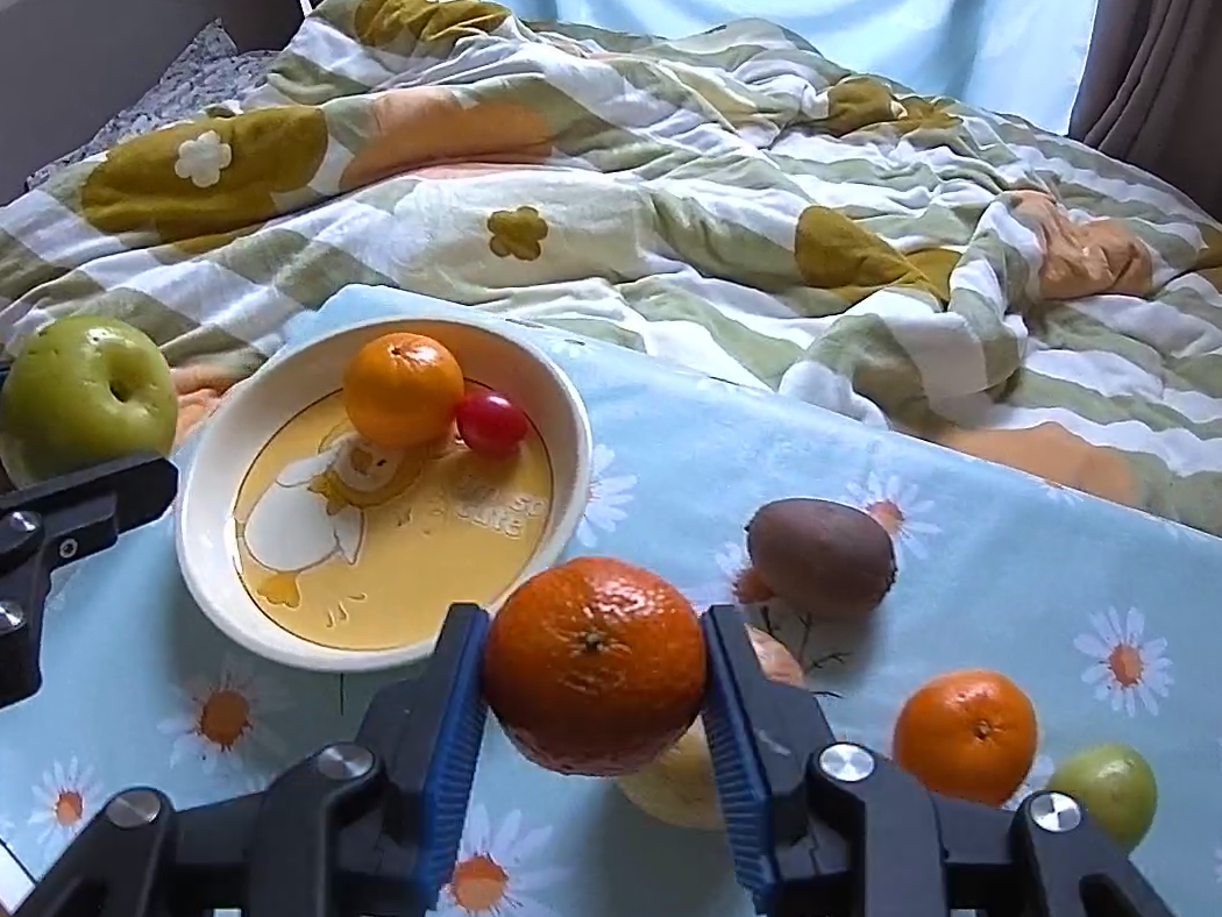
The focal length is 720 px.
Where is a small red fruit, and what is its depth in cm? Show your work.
Location: (494, 424)
Edge pixels: (456, 406), (522, 443)
Apparent span = √((522 − 456)² + (443 − 406)²) = 76 px
Physical span ≈ 3.6 cm
Depth = focal length × physical span ÷ apparent span = 720 × 3.6 ÷ 76 = 34.1 cm
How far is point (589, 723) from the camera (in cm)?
10.2
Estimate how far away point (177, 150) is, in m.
0.743
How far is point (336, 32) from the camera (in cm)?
93.0
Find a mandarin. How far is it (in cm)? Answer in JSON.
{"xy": [595, 665], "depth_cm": 10.3}
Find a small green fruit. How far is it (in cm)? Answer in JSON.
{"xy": [1107, 790], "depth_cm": 18.6}
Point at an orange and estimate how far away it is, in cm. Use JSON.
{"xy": [403, 391], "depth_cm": 32.2}
